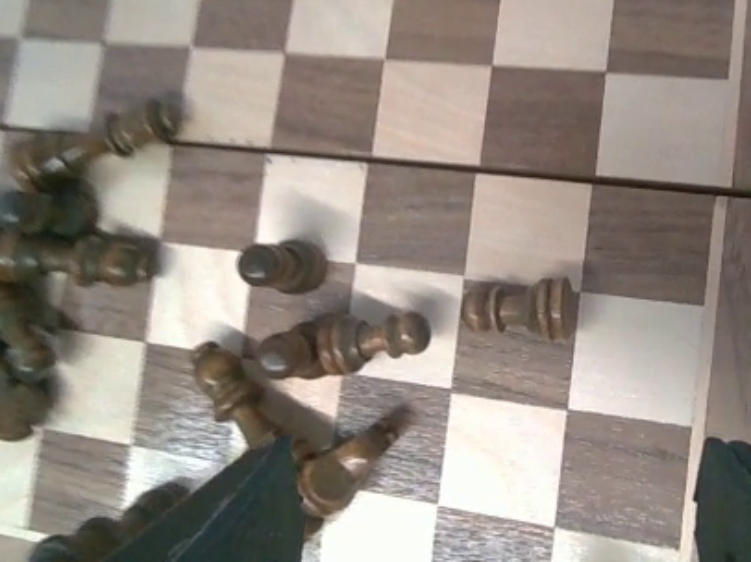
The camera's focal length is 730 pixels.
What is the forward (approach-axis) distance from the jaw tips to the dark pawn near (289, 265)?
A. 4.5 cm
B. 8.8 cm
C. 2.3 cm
B

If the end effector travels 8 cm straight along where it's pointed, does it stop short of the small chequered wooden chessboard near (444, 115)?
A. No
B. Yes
B

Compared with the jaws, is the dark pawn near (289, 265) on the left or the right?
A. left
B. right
A

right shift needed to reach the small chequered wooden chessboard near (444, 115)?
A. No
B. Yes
A

